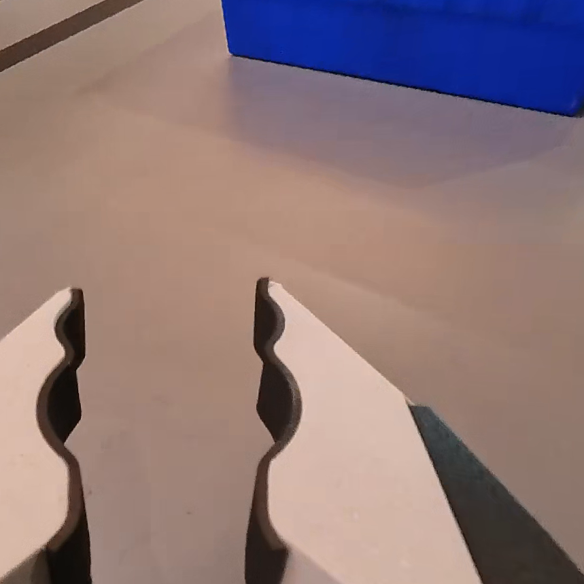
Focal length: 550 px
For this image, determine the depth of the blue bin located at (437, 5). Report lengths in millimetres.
392
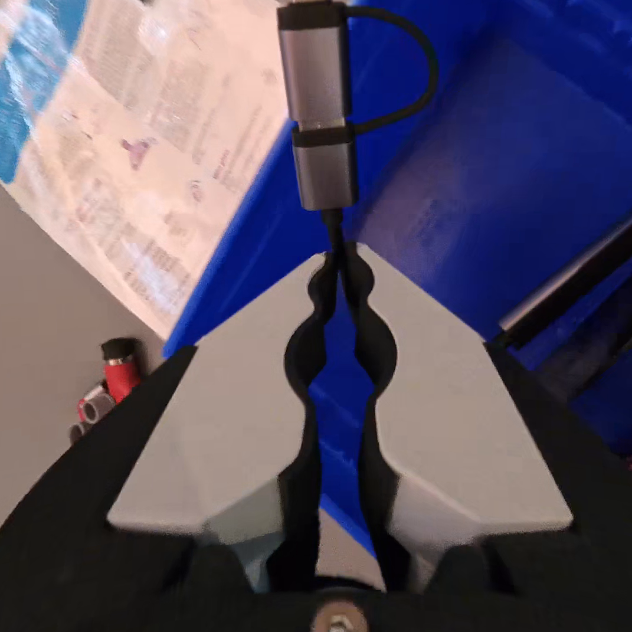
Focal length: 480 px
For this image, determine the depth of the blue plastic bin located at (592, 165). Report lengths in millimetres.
217
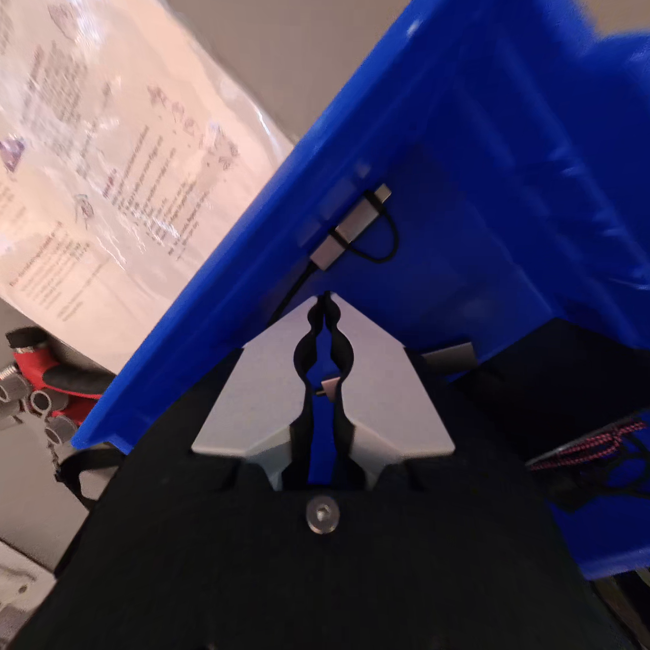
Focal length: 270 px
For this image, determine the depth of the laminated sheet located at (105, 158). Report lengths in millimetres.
169
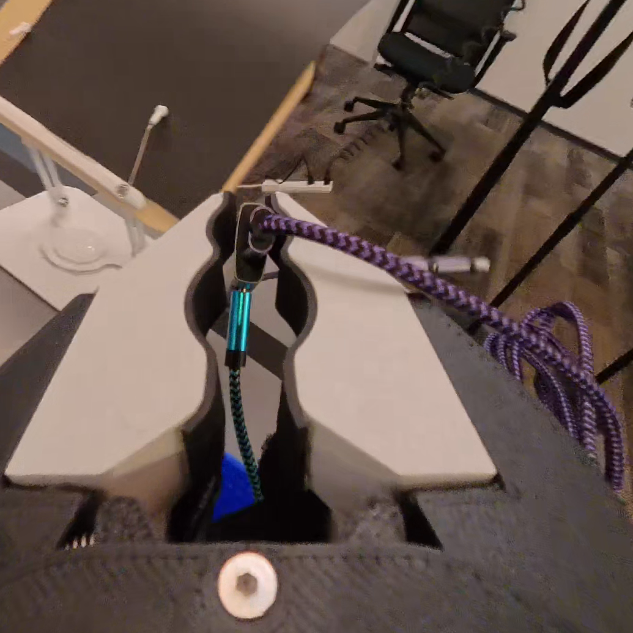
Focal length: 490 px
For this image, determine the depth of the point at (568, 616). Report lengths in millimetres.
59
